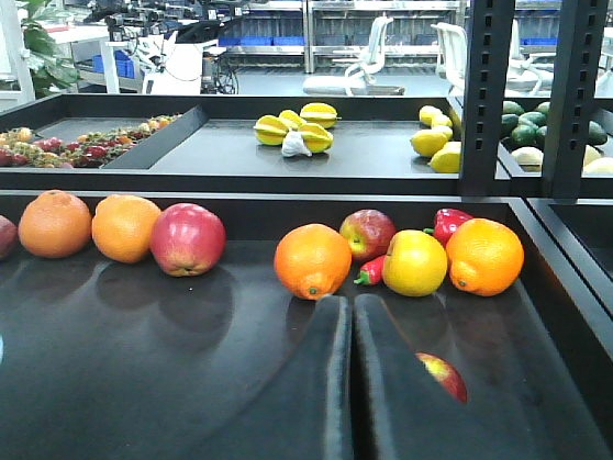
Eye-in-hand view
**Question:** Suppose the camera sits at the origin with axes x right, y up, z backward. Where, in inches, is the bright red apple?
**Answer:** (-7.9, -1.6, -26.9)

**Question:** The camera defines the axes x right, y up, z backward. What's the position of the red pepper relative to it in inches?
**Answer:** (1.0, -3.3, -27.1)

